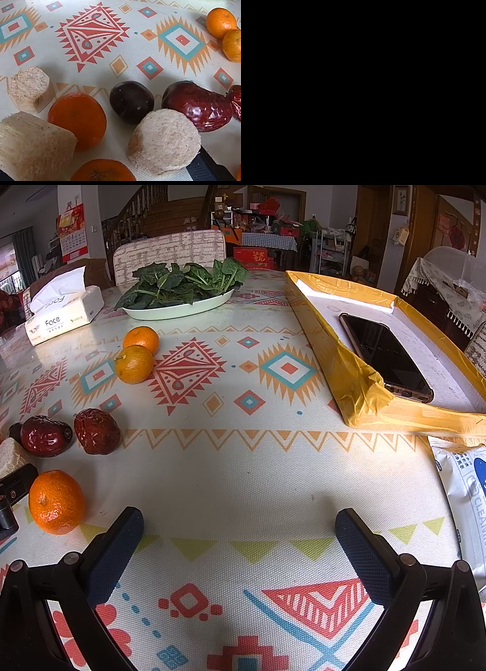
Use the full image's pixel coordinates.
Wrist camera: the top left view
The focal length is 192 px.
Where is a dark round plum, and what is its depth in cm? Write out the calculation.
Position in the image: (131, 101)
Edges: (116, 114), (145, 86)
Span in the image = √((145 - 116)² + (114 - 86)²) = 40 px
Physical span ≈ 2.4 cm
Depth = focal length · physical span / span in the image = 192 · 2.4 / 40 = 11.5 cm
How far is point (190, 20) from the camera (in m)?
0.201
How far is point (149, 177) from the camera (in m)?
0.104
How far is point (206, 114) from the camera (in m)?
0.102
